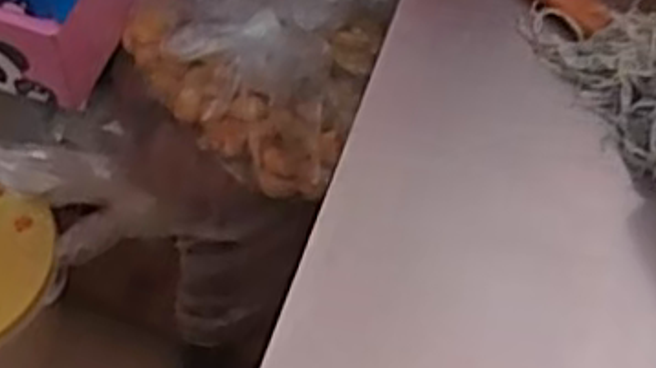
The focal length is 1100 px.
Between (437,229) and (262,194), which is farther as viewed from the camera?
(262,194)

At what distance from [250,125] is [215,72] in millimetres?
60

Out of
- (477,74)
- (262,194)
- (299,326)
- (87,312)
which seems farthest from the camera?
(87,312)

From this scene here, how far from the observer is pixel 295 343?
602mm

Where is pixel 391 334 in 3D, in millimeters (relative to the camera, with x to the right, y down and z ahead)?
(35, 83, 617)

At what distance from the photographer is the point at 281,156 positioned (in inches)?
39.79

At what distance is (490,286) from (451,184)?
0.216 ft

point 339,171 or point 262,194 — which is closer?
point 339,171

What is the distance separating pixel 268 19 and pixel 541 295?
0.443 metres

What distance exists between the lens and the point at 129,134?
109.3 cm

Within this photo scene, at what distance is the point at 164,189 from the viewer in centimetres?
107.1

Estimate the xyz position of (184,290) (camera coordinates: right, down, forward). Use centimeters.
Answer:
(-14.6, 10.8, 112.0)

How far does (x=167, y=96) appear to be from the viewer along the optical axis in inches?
41.74

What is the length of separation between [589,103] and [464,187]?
0.097m

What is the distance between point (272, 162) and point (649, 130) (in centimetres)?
43.5

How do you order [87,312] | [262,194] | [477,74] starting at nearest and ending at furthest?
[477,74] → [262,194] → [87,312]

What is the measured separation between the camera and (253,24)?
3.247 ft

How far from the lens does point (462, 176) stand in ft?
2.174

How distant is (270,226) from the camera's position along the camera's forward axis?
3.315ft

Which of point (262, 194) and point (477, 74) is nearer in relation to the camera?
point (477, 74)

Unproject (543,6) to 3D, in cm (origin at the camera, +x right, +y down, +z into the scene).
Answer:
(13.8, -11.4, 70.8)

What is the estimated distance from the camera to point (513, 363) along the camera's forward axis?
613 millimetres

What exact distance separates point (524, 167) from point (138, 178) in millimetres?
514
